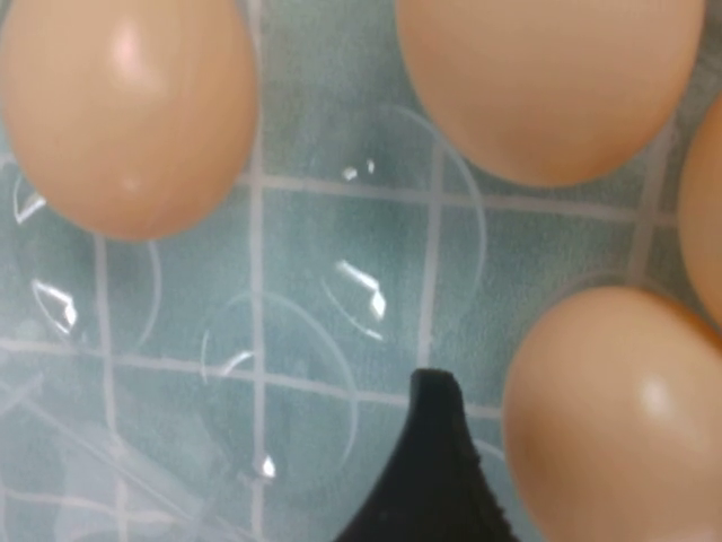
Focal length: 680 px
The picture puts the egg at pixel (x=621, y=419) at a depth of 107 millimetres.
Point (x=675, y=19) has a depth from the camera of 92 millimetres.
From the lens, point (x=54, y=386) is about 185 millimetres away.
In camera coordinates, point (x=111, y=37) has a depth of 106 millimetres.
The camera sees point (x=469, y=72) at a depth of 96 millimetres.
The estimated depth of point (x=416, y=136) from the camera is 140 millimetres.
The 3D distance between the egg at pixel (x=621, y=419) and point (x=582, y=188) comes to 48 millimetres.
